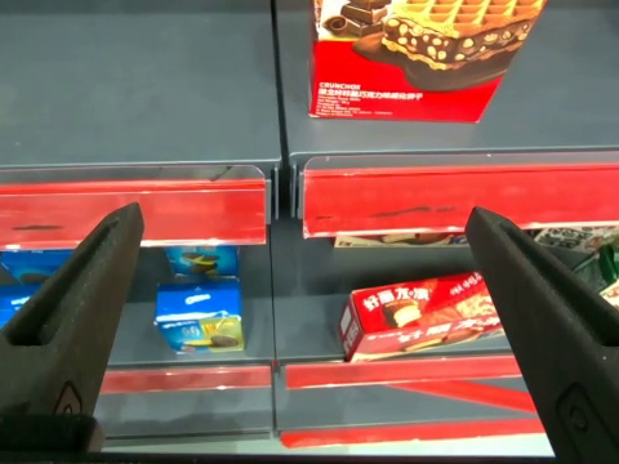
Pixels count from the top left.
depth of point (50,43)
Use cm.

25.9 cm.

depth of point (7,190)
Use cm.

20.3 cm.

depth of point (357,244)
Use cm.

65.7 cm.

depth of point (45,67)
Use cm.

24.7 cm.

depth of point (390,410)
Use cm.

90.2 cm.

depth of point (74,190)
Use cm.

20.8 cm.

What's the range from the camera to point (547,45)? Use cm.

28.5 cm.

